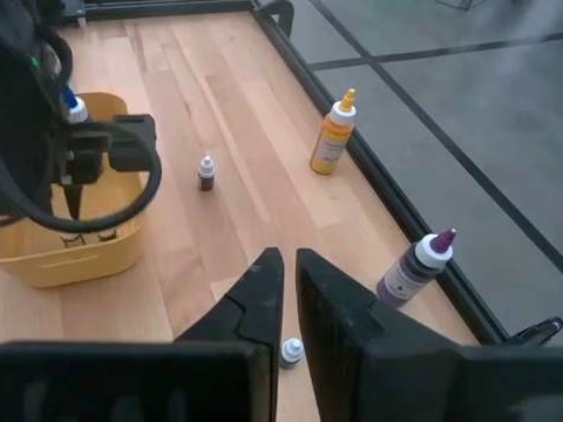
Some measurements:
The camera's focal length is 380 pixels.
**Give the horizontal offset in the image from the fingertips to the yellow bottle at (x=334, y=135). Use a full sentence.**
The TCP must translate sideways to align with the yellow bottle at (x=334, y=135), by 9.4 cm right.

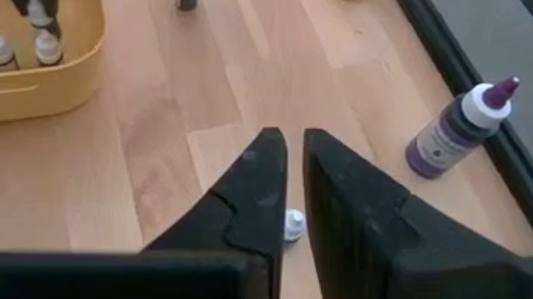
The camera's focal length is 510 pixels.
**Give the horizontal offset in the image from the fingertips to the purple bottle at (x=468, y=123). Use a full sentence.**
The TCP must translate sideways to align with the purple bottle at (x=468, y=123), by 14.1 cm right.

